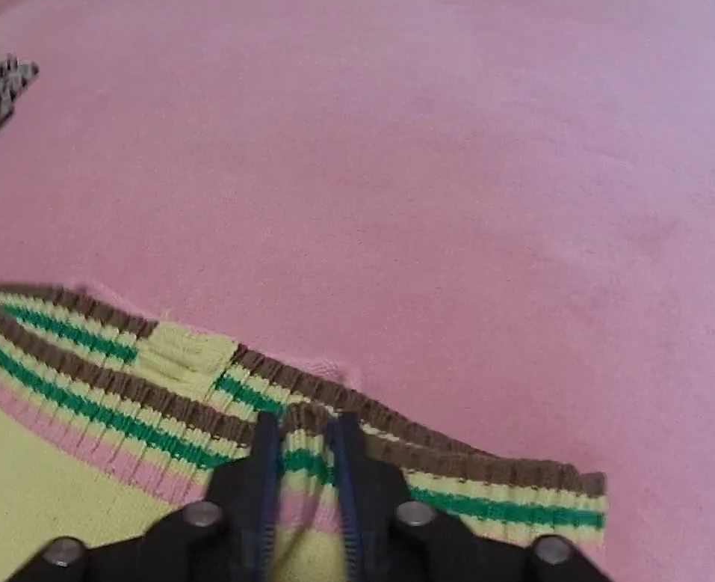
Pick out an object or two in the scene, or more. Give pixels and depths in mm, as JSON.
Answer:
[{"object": "garment", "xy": [20, 464], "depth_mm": 117}]

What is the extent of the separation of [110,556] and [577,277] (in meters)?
0.187

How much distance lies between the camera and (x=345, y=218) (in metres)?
0.203

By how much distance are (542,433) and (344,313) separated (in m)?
0.085

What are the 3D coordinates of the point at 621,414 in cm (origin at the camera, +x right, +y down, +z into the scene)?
(9.8, 4.4, 14.5)

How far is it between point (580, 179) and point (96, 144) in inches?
11.61

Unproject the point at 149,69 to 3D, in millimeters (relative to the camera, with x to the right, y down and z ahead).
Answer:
(-164, -183, 316)

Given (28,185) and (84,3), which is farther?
(84,3)

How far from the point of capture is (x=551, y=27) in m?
0.323

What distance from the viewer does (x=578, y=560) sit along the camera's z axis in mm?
64

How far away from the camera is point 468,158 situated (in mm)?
223

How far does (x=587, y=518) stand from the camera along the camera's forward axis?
11.7 cm

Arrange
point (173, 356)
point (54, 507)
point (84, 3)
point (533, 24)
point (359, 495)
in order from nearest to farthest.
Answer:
point (359, 495)
point (54, 507)
point (173, 356)
point (533, 24)
point (84, 3)

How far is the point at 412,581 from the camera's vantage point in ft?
0.210

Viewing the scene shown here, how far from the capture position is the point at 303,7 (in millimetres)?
359

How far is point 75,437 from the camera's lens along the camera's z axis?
12.4 centimetres

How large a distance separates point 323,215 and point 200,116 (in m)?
0.127

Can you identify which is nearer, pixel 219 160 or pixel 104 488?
pixel 104 488
